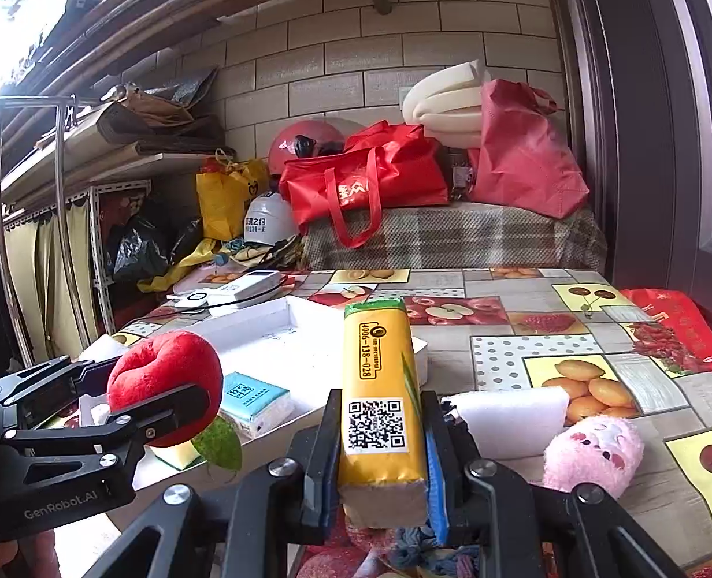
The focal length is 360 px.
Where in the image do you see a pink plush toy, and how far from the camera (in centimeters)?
(594, 454), 14.9 centimeters

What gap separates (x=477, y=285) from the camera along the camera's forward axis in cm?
56.7

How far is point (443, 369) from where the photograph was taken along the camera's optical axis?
335mm

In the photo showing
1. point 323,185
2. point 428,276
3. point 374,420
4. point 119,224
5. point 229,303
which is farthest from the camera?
point 119,224

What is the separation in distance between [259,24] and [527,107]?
0.975 metres

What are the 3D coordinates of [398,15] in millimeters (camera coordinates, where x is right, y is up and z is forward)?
(116, 890, 900)

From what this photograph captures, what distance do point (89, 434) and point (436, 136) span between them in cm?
89.1

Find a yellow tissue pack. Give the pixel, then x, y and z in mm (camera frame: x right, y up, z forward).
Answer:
[380,385], at (7, -28, 103)

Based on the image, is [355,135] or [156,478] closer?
[156,478]

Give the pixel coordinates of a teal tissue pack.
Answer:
[253, 399]

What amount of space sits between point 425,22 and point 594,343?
1.071 m

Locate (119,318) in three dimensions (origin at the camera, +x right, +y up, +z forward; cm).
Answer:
(-79.9, -8.7, 100.8)

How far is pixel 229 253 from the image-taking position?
39.20 inches

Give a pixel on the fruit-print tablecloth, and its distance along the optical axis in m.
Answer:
(646, 379), 0.249 m

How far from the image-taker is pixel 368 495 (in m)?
0.083

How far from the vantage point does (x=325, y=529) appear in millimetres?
63

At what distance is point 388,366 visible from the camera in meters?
0.108

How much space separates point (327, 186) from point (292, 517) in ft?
2.540

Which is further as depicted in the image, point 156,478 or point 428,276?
point 428,276

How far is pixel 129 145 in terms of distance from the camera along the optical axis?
72.1 centimetres

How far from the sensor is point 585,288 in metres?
0.495
